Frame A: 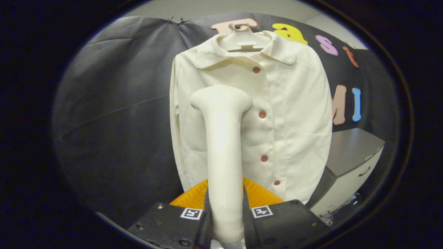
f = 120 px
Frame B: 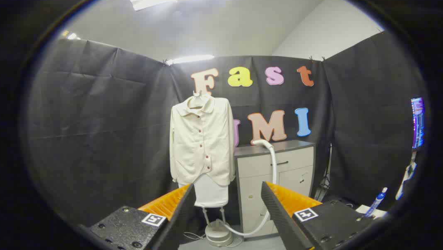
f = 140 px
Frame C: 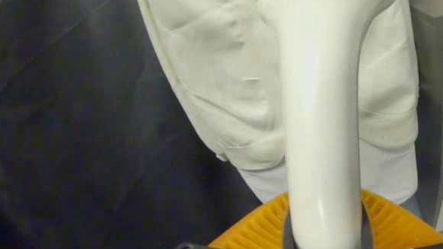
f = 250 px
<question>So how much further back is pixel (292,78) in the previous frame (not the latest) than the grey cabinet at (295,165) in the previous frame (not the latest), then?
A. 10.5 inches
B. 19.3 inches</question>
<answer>B</answer>
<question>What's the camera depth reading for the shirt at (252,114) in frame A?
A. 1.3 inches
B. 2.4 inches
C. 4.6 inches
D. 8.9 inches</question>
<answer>D</answer>
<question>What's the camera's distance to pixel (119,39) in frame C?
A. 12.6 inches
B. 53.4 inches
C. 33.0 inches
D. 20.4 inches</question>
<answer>D</answer>
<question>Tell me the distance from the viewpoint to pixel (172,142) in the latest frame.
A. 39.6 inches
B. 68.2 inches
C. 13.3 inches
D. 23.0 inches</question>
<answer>D</answer>
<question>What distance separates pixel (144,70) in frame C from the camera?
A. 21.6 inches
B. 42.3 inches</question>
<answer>A</answer>
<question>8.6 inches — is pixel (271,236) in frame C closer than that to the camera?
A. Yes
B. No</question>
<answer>A</answer>
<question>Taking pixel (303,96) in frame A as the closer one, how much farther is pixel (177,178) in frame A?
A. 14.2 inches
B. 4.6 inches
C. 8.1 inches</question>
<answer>C</answer>
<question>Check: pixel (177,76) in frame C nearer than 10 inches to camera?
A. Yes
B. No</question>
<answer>B</answer>
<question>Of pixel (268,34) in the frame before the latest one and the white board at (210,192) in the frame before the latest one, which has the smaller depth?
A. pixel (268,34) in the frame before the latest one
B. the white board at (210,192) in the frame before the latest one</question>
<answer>B</answer>
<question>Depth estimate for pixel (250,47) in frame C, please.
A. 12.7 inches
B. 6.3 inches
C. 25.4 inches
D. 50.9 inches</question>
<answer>A</answer>
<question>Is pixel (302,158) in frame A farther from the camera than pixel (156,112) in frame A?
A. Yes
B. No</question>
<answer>B</answer>
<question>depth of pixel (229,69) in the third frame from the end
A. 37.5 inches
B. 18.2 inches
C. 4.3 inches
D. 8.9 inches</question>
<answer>D</answer>
